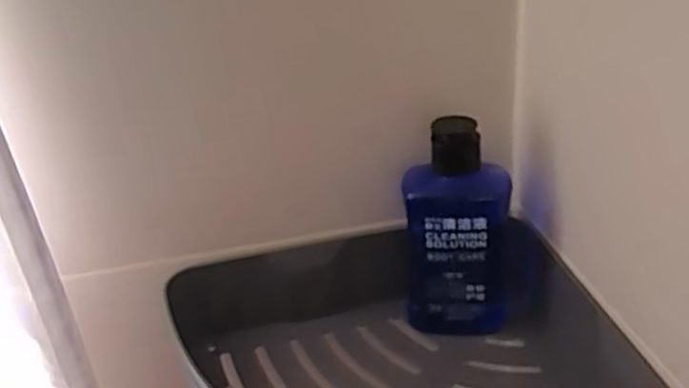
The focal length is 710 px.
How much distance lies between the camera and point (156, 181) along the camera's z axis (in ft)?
1.85

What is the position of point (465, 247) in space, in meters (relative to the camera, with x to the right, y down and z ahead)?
(0.067, 0.030, 0.392)

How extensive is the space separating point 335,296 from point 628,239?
0.20m

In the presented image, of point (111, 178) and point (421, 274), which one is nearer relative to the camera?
point (421, 274)

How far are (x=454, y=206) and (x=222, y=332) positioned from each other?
167 mm

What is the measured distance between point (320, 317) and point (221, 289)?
0.230 ft

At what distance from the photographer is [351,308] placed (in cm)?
45.6

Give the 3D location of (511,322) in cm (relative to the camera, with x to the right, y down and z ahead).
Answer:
(9.9, 7.7, 42.4)

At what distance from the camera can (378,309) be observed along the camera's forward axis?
0.45 meters

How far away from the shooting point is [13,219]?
355 mm

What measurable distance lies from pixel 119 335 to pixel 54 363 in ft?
0.18

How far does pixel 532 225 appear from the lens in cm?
43.0

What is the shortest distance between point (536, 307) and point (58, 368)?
0.27 m

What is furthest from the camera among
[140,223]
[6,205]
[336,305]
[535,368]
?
[140,223]

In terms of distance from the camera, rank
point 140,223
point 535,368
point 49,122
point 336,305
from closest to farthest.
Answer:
point 535,368, point 336,305, point 49,122, point 140,223

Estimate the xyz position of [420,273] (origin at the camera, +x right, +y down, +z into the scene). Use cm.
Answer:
(4.4, 4.6, 41.1)

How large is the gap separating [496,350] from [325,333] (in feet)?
0.34

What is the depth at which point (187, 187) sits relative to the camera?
572 millimetres

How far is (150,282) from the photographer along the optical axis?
42.8 centimetres

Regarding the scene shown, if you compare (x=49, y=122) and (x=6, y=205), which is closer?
(x=6, y=205)

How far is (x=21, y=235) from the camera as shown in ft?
1.17

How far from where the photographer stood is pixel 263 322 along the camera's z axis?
1.476 feet

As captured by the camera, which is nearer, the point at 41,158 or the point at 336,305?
the point at 336,305
